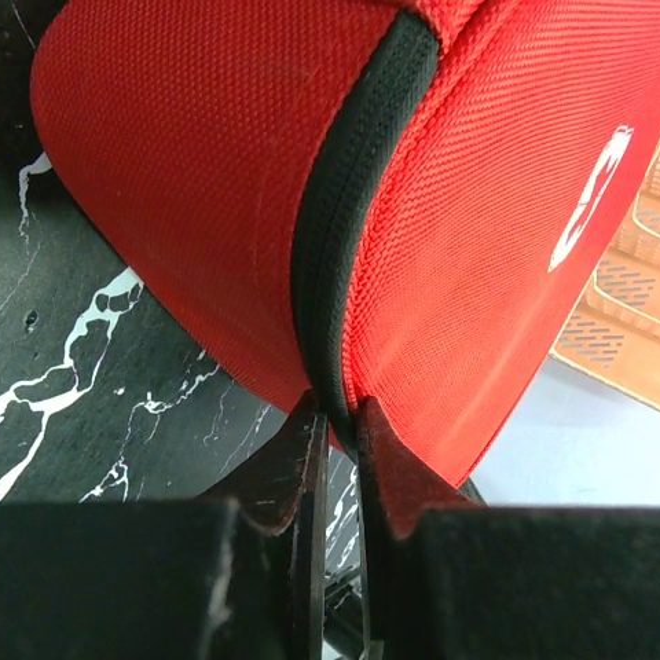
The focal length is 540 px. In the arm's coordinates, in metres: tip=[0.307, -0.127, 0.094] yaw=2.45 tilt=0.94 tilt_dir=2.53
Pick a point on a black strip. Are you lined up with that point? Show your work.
Black strip: pixel (378, 109)
Spot straight below the gripper: (203, 318)
Error right in the picture: about -0.004 m
Error up in the picture: about 0.086 m
Picture right, in the arm's axes = (cos(yaw), sin(yaw)) = (cos(2.45), sin(2.45)) = (-0.770, 0.638)
Picture up, in the arm's axes = (-sin(yaw), cos(yaw)) = (-0.638, -0.770)
Move = error right * picture right + error up * picture up = -0.004 * (-0.770, 0.638) + 0.086 * (-0.638, -0.770) = (-0.052, -0.069) m
New position = tip + move = (0.307, -0.127) + (-0.052, -0.069) = (0.255, -0.196) m
Length of the move = sqrt((-0.052)^2 + (-0.069)^2) = 0.086 m
Lined up (within 0.02 m)? 0.086 >= 0.02, so no
